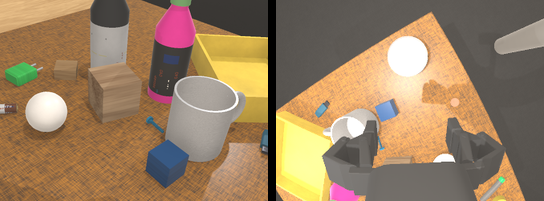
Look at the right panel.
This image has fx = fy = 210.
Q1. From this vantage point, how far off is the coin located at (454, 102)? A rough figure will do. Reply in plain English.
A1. It's 450 mm away.

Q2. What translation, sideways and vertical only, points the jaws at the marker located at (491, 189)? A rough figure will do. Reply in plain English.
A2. Needs 214 mm to the right and 303 mm down to point at the marker located at (491, 189).

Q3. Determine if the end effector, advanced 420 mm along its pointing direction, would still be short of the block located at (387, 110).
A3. No.

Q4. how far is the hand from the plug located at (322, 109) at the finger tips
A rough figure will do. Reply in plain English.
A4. That's about 375 mm.

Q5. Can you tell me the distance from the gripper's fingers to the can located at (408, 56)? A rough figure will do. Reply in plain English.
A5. Looks like 262 mm.

